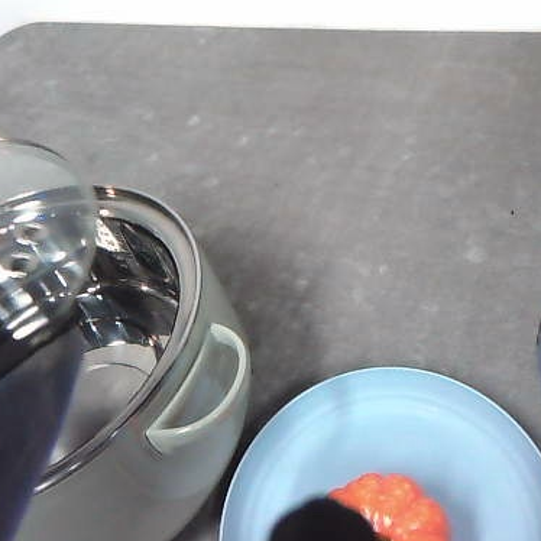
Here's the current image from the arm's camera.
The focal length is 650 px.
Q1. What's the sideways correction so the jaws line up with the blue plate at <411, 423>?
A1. right 0.067 metres

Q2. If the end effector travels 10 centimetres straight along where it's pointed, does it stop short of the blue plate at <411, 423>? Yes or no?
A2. yes

